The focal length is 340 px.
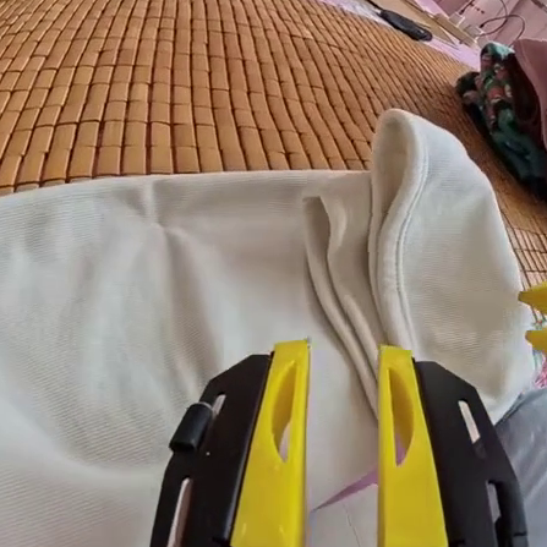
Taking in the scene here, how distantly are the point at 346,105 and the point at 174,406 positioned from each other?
1.717 feet

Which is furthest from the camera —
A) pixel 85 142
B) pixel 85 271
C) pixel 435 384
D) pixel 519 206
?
pixel 519 206

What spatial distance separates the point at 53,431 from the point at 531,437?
1.623 ft

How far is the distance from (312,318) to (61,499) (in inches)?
9.05

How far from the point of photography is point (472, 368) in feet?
0.85

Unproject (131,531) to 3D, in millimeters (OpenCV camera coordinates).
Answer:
(-99, 153, 171)

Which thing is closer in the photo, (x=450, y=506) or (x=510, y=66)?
(x=450, y=506)

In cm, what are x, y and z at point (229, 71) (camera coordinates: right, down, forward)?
(-7.8, -30.7, 49.2)

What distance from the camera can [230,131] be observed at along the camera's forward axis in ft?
1.39

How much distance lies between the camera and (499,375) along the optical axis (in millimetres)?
255

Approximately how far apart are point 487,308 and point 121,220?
13.23 inches

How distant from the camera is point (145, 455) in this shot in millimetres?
204

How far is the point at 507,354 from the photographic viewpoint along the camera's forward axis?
0.865ft

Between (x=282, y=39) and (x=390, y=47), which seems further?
(x=390, y=47)

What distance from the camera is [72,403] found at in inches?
8.16

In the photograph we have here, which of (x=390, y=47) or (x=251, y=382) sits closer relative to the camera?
(x=251, y=382)

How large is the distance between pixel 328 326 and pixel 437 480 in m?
0.23

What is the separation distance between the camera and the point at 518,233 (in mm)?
536

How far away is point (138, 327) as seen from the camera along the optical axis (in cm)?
24.9

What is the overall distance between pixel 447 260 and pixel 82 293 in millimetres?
304

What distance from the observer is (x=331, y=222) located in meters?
0.31

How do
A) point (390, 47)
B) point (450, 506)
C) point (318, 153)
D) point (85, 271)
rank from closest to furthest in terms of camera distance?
1. point (450, 506)
2. point (85, 271)
3. point (318, 153)
4. point (390, 47)

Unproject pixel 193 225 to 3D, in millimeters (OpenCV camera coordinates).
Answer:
(-71, -43, 310)
